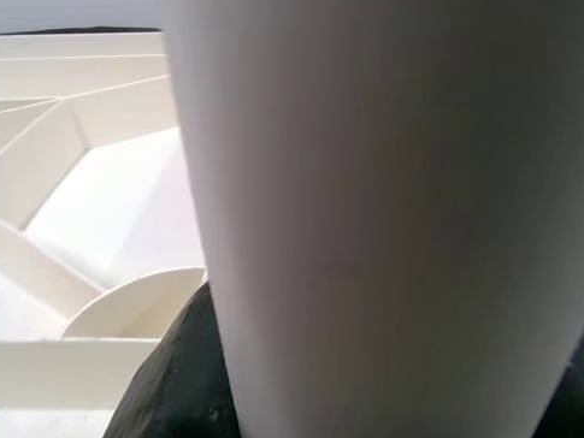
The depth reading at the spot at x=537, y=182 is 45 millimeters.
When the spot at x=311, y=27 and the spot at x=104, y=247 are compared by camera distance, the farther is the spot at x=104, y=247.
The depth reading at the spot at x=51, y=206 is 253 millimeters.
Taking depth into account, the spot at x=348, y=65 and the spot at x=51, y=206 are 246 millimeters apart.
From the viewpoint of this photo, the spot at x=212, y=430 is 58 millimeters away.
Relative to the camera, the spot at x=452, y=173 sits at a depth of 45 millimeters.
